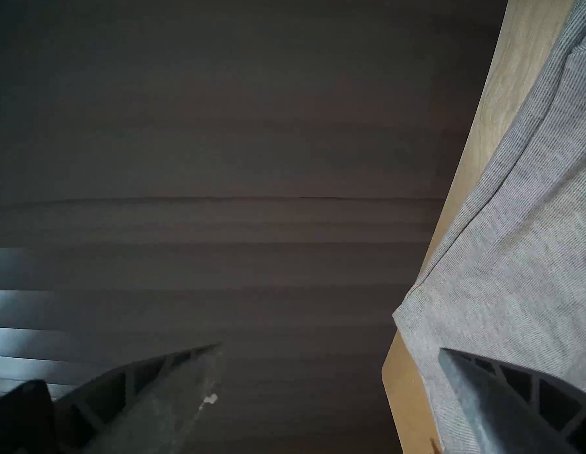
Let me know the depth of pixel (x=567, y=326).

15.8 cm

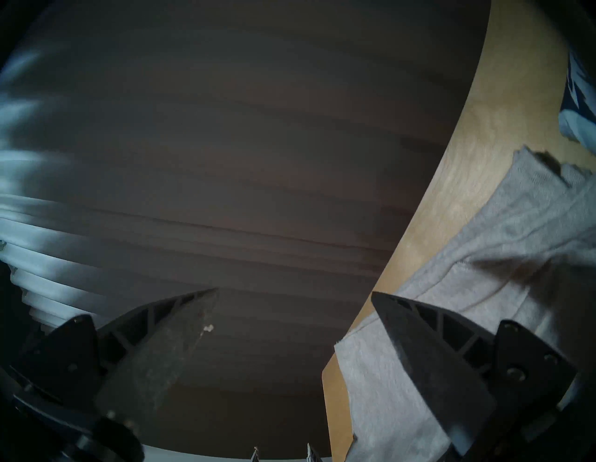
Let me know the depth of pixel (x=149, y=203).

83.2 cm

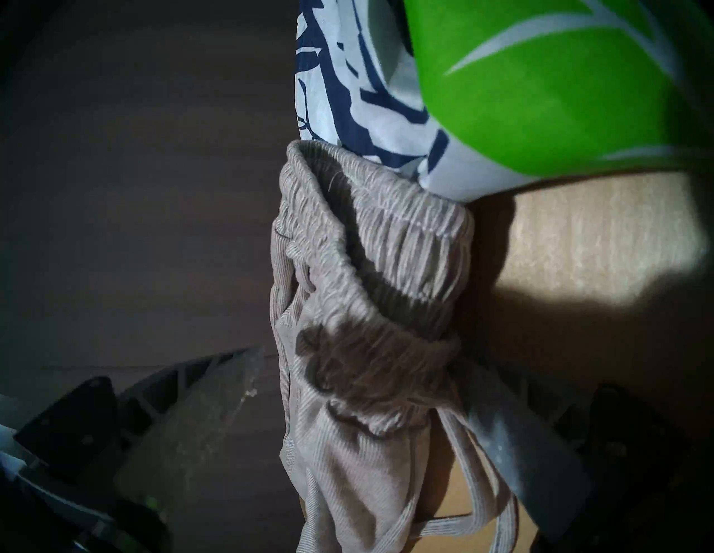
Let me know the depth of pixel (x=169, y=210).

70.9 cm

